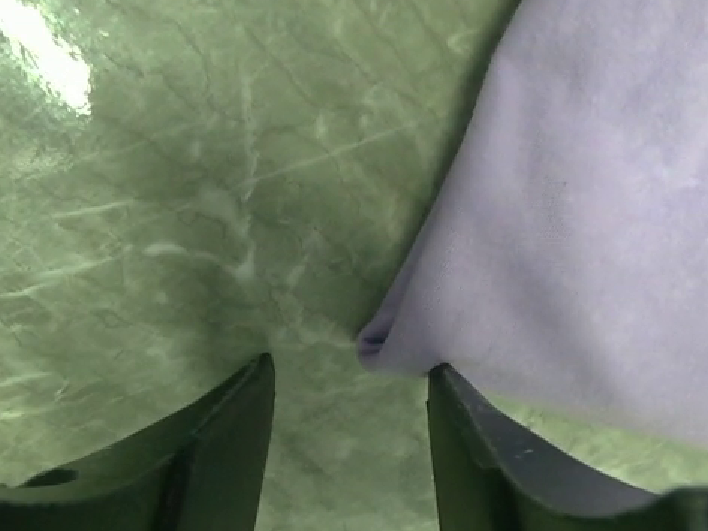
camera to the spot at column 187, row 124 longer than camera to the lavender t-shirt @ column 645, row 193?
no
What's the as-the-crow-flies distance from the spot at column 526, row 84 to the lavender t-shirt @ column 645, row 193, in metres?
0.048 m
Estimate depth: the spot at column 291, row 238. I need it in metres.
0.137 m
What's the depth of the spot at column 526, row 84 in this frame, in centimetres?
13.4 cm
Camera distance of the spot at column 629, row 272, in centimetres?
16.2 cm
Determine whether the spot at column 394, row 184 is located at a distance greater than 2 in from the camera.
yes
